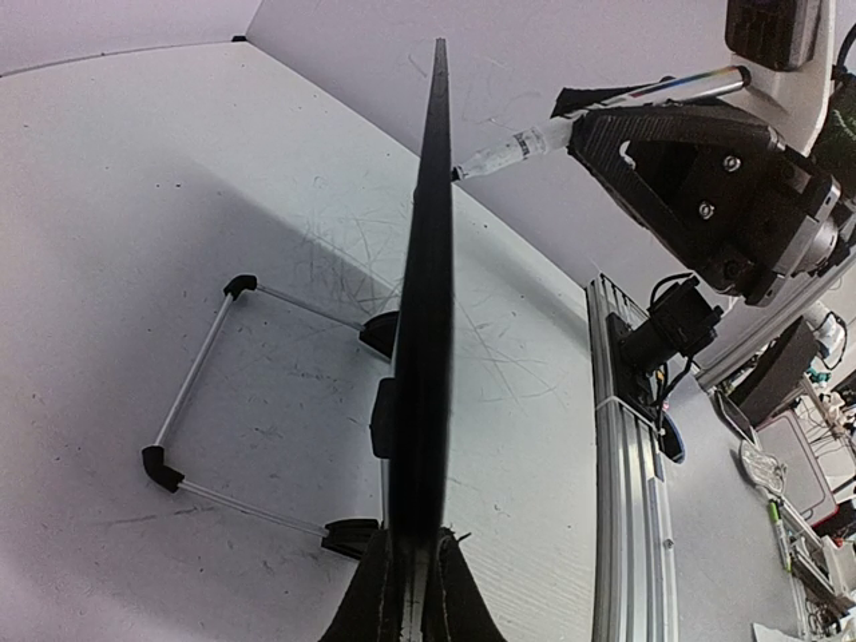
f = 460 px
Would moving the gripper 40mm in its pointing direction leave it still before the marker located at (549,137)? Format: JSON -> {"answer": true}
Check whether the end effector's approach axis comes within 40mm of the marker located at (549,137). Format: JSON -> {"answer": false}
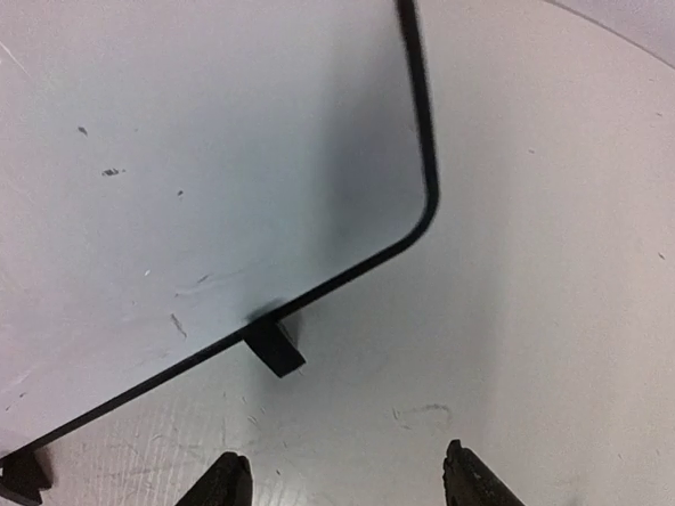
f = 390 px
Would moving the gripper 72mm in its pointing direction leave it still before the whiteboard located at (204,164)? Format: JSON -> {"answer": true}
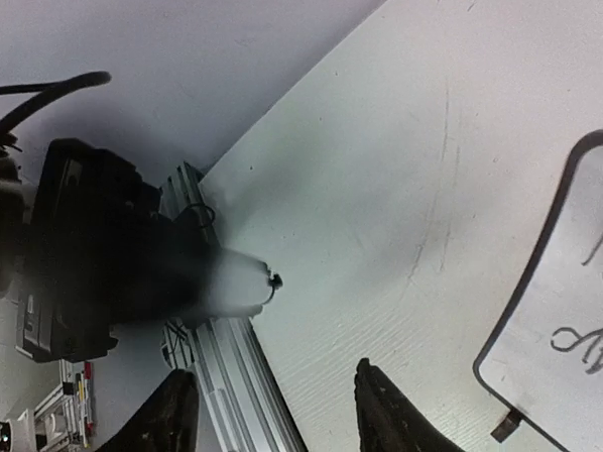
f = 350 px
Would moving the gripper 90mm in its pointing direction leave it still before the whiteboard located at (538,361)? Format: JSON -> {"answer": false}
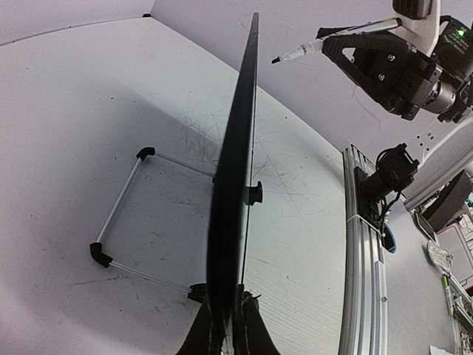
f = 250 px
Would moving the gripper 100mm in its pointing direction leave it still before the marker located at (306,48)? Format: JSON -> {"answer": true}
